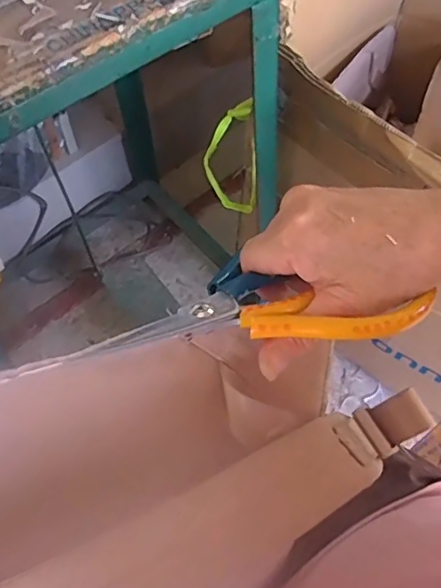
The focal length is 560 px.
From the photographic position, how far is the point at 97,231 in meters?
1.26

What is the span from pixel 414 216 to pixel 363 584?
0.23m

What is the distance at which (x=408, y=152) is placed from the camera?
59.5 centimetres

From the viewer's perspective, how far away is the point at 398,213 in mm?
268

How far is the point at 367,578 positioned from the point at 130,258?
2.672 feet

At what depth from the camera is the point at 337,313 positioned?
0.27 metres

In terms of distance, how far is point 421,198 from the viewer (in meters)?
0.28

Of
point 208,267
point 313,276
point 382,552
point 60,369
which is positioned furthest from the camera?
point 208,267

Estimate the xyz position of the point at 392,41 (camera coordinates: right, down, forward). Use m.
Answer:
(0.341, -0.503, 1.100)

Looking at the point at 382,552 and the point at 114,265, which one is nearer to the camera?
the point at 382,552

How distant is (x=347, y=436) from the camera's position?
1.030ft

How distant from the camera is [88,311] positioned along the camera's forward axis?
46.79 inches

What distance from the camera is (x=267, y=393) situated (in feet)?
0.95

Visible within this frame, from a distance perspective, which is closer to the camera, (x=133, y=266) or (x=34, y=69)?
(x=34, y=69)

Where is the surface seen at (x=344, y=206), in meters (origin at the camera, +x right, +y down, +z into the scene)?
(0.060, -0.043, 0.271)

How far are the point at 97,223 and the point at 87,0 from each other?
31.85 inches

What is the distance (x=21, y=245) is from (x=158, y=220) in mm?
303

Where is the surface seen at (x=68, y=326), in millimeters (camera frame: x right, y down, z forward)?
(-322, 67, 1166)

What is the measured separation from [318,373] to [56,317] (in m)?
0.94

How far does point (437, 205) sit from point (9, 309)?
3.275 feet

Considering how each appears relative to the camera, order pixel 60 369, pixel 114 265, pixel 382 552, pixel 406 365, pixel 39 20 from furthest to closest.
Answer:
1. pixel 114 265
2. pixel 406 365
3. pixel 39 20
4. pixel 382 552
5. pixel 60 369

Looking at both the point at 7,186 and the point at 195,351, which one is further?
the point at 7,186

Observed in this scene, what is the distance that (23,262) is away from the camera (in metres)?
1.13
